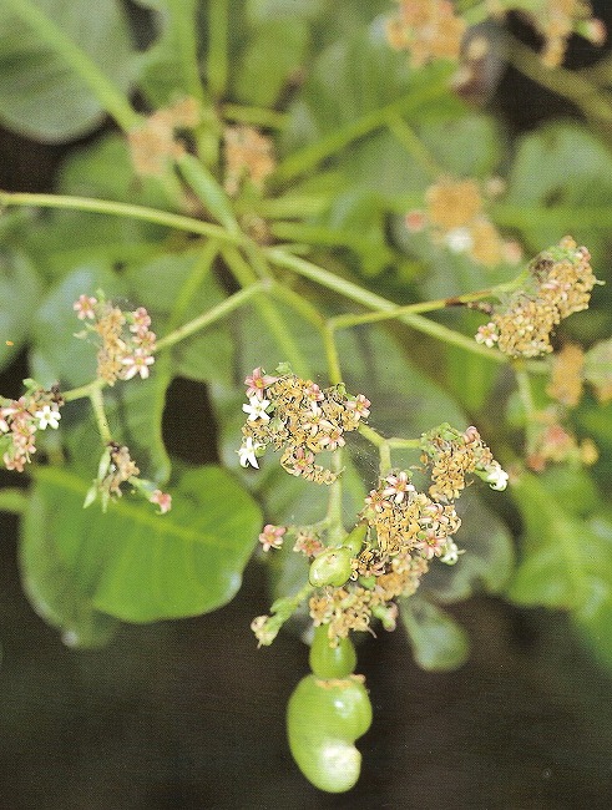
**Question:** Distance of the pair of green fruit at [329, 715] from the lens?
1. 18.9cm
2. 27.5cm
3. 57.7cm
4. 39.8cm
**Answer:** 4. 39.8cm

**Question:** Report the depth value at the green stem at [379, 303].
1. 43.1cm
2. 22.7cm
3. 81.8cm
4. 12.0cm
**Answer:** 1. 43.1cm

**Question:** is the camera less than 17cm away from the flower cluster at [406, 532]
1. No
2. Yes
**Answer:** 1. No

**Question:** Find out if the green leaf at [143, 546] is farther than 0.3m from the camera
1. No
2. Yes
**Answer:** 2. Yes

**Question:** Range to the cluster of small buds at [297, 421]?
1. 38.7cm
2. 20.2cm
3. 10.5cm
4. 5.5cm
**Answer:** 1. 38.7cm

